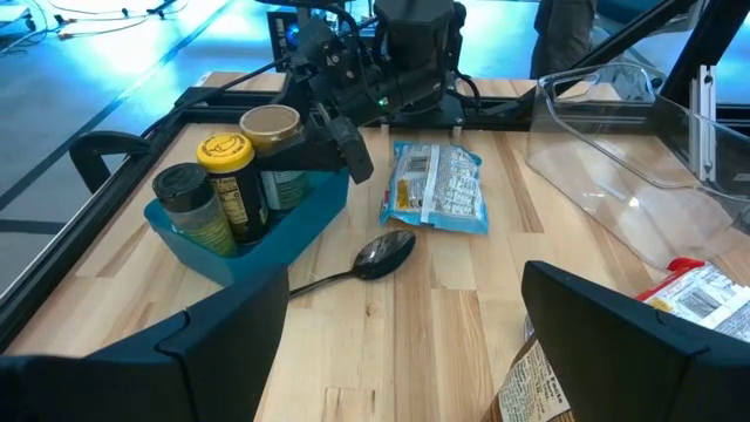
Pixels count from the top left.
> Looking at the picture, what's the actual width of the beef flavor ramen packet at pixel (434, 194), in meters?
I'd say 0.100 m.
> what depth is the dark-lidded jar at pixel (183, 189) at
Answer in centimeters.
It's 30.7 cm away.
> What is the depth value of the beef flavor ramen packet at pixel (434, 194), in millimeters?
Looks like 410 mm.
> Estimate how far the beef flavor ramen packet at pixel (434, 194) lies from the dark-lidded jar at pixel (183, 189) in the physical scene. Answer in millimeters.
About 242 mm apart.
